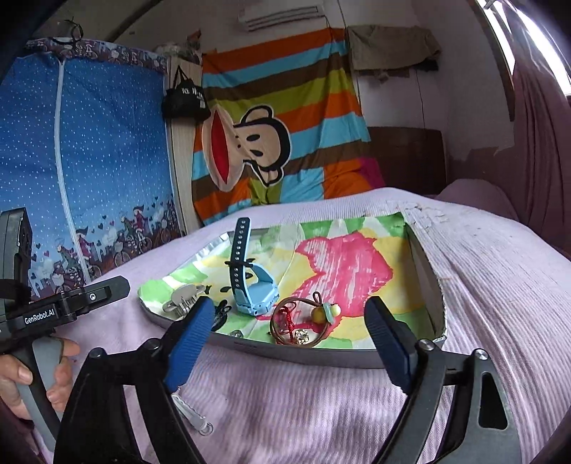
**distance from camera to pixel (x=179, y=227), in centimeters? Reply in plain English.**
In camera coordinates, pixel (x=179, y=227) has a depth of 136.1 centimeters.

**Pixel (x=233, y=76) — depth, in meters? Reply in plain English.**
From the lens, pixel (x=233, y=76) is about 1.398 meters away.

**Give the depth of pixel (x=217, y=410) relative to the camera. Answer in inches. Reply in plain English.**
Pixel (x=217, y=410) is at a depth of 5.6 inches.

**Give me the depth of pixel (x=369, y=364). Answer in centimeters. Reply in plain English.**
Pixel (x=369, y=364) appears at a camera distance of 14.2 centimeters.

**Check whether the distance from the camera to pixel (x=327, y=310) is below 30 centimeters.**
yes

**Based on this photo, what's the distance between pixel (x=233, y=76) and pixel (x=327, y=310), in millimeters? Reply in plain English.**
The real-world distance between pixel (x=233, y=76) and pixel (x=327, y=310) is approximately 1918 millimeters.

